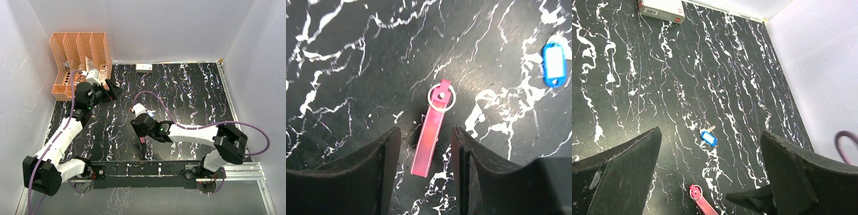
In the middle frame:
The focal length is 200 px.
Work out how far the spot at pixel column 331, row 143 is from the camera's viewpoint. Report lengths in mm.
Approximately 228 mm.
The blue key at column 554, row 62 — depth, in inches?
Approximately 8.0 in.
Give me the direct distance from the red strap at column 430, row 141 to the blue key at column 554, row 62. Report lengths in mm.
Approximately 154 mm.
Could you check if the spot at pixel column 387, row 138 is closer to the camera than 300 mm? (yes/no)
Yes.
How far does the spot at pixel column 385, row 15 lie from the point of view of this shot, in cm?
Approximately 21.7 cm.
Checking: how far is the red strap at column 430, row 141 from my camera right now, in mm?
Approximately 206 mm.
